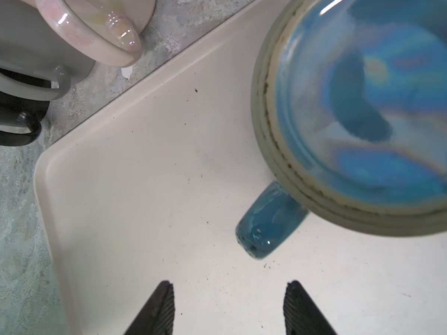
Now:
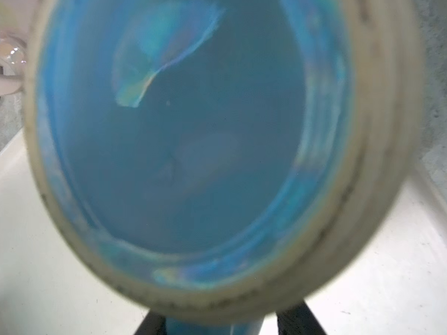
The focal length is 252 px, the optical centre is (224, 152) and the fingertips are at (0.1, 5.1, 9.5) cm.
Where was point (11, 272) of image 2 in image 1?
[79, 226]
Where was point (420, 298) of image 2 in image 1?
out of view
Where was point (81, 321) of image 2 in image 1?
[144, 276]
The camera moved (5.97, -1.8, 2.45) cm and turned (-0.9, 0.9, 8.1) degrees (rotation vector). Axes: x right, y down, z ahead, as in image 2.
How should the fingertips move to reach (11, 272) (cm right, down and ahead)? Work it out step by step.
Same point in image 1: (79, 226)
Lens distortion: small
Corrected for the turn = (79, 226) rotated by (0.9, -0.9, -8.1) degrees = (86, 242)
Disparity in x = 86 - 11 = 75 px
Pixels from centre = 86 - 224 = -138 px
Depth = (focal length · move right - pixels from centre · move ahead) / disparity = (252 · 5.97 - (-138) · 2.45) / 75 = (1504.44 - (-338.1)) / 75 = 1842.54 / 75 = 24.6 cm
Right of the camera ≈ -20.9 cm
Down from the camera ≈ 11.0 cm
Offset = (right, down, depth) - fingertips = (-20.9, 11.0, 24.6) - (0.1, 5.1, 9.5) = (-21.0, 5.9, 15.1) cm
If I closed now, would that point be between the fingertips? no
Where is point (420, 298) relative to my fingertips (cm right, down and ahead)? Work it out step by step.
Same point in image 1: out of view, so can't triangulate
Estimated depth ≈ 13.2 cm
Right of the camera ≈ 10.3 cm
Down from the camera ≈ 7.2 cm
Offset = (right, down, depth) - fingertips = (10.3, 7.2, 13.2) - (0.1, 5.1, 9.5) = (10.2, 2.1, 3.7) cm
If I closed now, would that point be between the fingertips? no
